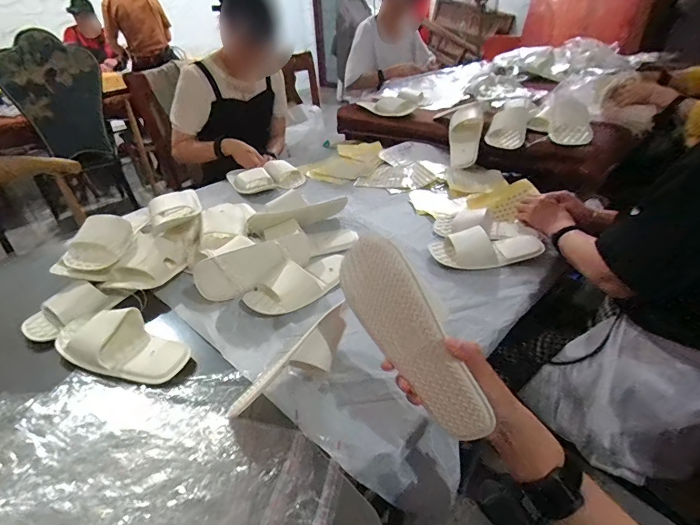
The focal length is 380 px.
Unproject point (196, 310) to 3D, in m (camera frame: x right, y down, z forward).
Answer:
(-0.284, 0.088, 0.704)

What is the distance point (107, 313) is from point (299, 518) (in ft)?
1.429

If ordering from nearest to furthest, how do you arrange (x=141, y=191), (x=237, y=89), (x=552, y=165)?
(x=552, y=165) → (x=237, y=89) → (x=141, y=191)

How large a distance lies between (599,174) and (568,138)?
13.1 centimetres

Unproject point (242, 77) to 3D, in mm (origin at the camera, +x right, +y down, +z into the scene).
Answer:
(-341, -589, 1208)

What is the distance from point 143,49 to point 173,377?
2.282 metres

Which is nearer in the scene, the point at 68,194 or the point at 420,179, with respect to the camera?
the point at 420,179

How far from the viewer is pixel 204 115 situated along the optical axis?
3.897 ft

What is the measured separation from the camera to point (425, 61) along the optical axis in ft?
5.338

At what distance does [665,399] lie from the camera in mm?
568

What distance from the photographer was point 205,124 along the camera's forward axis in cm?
120.0

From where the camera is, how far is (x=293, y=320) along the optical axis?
664 mm

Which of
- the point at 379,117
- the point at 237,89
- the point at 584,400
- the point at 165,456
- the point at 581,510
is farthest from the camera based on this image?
the point at 379,117

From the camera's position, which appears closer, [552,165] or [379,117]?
[552,165]

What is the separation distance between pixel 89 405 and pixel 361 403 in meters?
0.377

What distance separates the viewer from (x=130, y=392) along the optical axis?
0.545 metres

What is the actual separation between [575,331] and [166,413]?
2.417 ft

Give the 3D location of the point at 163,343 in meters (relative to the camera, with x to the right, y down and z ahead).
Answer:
(-0.303, 0.132, 0.614)

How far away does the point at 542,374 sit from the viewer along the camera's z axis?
27.38 inches

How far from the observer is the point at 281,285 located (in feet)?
2.241

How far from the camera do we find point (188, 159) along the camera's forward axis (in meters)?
1.173

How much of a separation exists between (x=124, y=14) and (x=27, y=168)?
4.533 ft

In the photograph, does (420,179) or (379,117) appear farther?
(379,117)
